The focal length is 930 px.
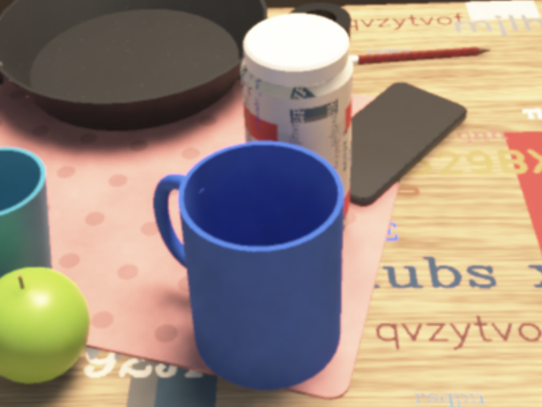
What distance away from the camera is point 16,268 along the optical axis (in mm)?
587

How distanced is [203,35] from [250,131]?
283 mm

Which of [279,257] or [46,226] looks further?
[46,226]

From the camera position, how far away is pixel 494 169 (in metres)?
0.70

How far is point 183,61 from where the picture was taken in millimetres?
811

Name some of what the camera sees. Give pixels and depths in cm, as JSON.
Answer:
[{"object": "pencil", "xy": [418, 56], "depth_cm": 80.6}, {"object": "mug", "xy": [268, 290], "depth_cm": 49.7}, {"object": "pan", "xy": [92, 48], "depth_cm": 83.3}, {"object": "phone", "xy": [396, 137], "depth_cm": 71.4}]

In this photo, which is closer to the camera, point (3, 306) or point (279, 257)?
point (279, 257)

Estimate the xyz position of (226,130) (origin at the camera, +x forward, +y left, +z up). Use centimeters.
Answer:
(74.1, 3.5, 5.8)

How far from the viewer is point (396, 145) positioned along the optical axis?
0.71 metres

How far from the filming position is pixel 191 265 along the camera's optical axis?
1.700ft

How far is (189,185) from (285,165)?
61 millimetres

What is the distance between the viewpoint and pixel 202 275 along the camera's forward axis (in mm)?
510

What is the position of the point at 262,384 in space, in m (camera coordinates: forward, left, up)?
(0.550, 0.005, -0.105)

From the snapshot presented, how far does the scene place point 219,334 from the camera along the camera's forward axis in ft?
1.75

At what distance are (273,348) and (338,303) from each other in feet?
0.16

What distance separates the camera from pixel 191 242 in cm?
50.2

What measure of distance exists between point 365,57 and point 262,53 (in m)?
0.27
